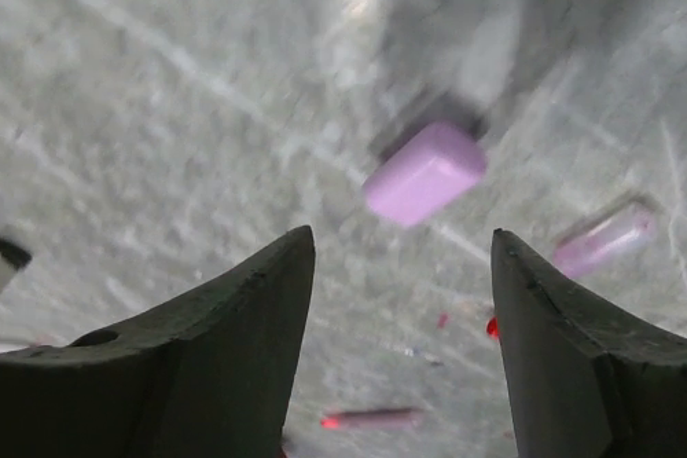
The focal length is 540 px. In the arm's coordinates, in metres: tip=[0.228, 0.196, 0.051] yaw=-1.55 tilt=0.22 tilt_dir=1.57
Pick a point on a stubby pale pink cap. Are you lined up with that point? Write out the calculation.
Stubby pale pink cap: pixel (426, 172)
Where the gripper would land: (418, 183)
Offset right in the image: about 0.002 m
Offset up in the image: about 0.006 m
Image right, in the arm's axes = (cos(yaw), sin(yaw)) = (cos(-1.55), sin(-1.55)) = (0.021, -1.000)
Image up, in the arm's axes = (-sin(yaw), cos(yaw)) = (1.000, 0.021)
Move = offset right * image right + offset up * image up = 0.002 * (0.021, -1.000) + 0.006 * (1.000, 0.021) = (0.006, -0.002) m
New position = tip + move = (0.228, 0.196) + (0.006, -0.002) = (0.234, 0.194) m
Length of the move = sqrt(0.006^2 + (-0.002)^2) = 0.006 m
Lined up (within 0.02 m)? 0.006 < 0.02, so yes
